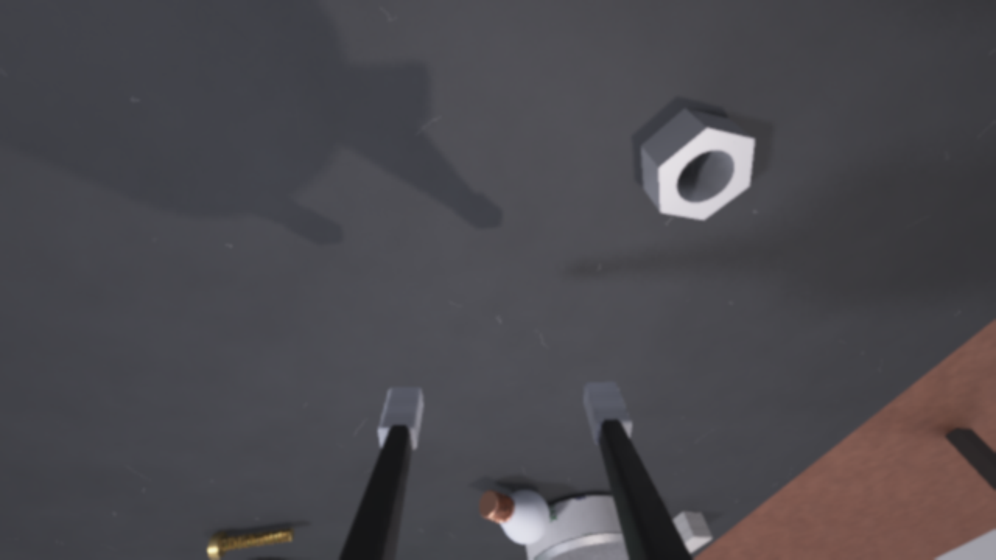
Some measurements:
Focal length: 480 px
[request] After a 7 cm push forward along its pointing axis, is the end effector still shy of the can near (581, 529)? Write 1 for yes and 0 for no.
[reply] 1
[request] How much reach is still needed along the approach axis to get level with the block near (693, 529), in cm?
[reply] 14 cm.
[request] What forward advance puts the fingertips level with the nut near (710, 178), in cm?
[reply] 6 cm.
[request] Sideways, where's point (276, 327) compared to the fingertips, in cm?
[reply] 9 cm to the left.
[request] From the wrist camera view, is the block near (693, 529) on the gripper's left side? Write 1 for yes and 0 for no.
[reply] 0
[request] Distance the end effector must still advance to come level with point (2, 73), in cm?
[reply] 4 cm.
